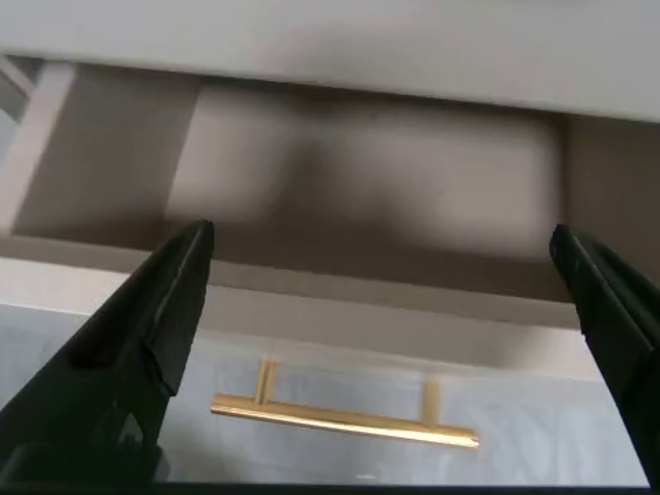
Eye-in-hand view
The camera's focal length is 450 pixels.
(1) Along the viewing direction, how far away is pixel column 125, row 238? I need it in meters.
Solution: About 0.313 meters.
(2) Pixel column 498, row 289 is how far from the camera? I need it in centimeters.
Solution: About 34.2 centimeters.
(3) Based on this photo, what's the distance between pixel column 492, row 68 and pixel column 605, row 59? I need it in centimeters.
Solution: About 4.5 centimeters.
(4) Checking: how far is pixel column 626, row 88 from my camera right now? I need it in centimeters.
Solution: About 19.2 centimeters.
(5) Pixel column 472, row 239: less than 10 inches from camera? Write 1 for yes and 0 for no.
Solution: 0
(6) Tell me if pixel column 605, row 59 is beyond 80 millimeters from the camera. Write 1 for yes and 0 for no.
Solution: 1
